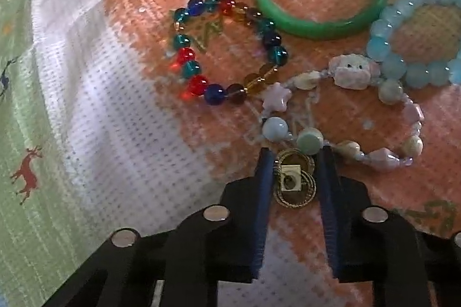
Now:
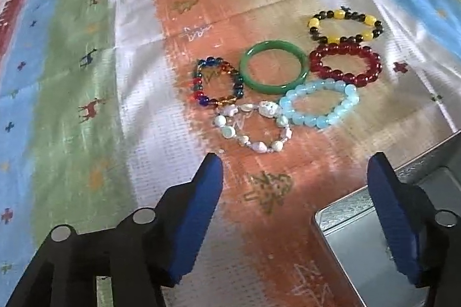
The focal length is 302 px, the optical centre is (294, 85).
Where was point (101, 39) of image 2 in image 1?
[18, 41]
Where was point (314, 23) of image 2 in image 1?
out of view
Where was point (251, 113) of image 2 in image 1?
[319, 90]
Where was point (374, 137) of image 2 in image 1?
out of view
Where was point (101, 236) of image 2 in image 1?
on the gripper
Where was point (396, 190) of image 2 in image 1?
on the gripper
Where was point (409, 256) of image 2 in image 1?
on the gripper
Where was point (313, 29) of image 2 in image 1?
out of view
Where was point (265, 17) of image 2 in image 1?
out of view
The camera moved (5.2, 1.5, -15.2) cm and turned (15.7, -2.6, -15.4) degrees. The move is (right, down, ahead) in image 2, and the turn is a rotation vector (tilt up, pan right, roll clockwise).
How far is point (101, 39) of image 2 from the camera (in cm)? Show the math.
In image 1: (18, 41)
Lens distortion: too large to triangulate
Depth by eye ≈ 33.6 cm
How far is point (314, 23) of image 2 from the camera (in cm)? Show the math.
In image 1: out of view, so can't triangulate
Depth by eye ≈ 35.6 cm
